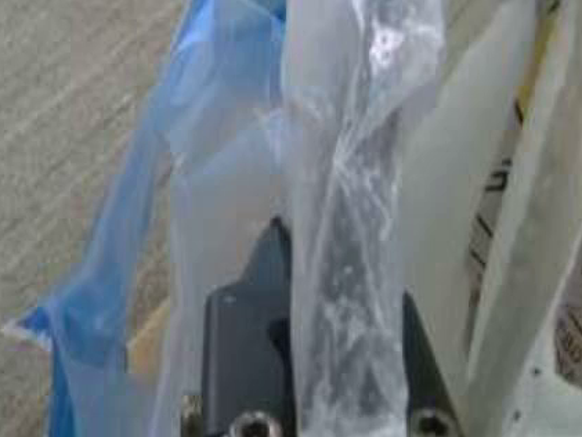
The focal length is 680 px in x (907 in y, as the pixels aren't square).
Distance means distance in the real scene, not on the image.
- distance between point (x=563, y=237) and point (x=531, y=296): 1.1 centimeters
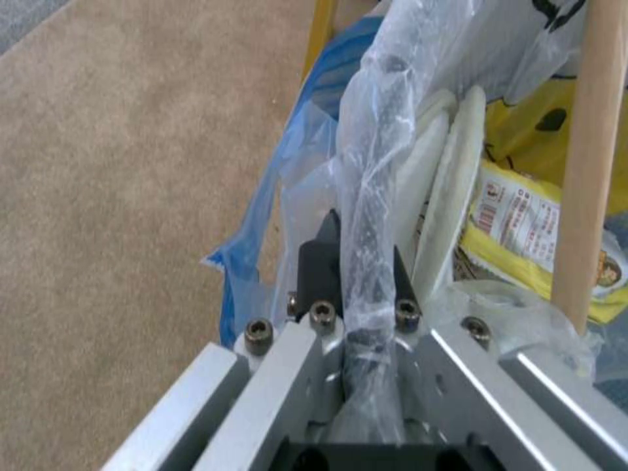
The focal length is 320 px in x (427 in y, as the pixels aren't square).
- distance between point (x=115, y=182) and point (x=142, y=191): 4.4 centimeters
